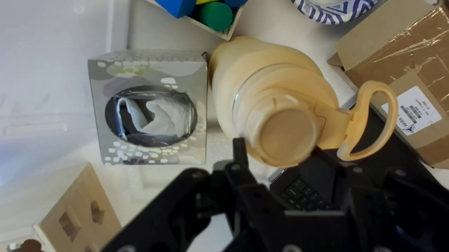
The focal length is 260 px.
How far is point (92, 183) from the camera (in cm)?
39.9
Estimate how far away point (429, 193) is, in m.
0.104
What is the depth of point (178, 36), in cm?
35.2
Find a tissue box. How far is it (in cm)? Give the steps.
Position in the image: (148, 82)
Edges: (94, 107), (205, 106)
Size in the image = √((205 - 94)² + (107 - 106)²) = 111 px
Actual size ≈ 11.0 cm
Distance from the camera = focal length × actual size / size in the image = 260 × 11.0 / 111 = 25.8 cm
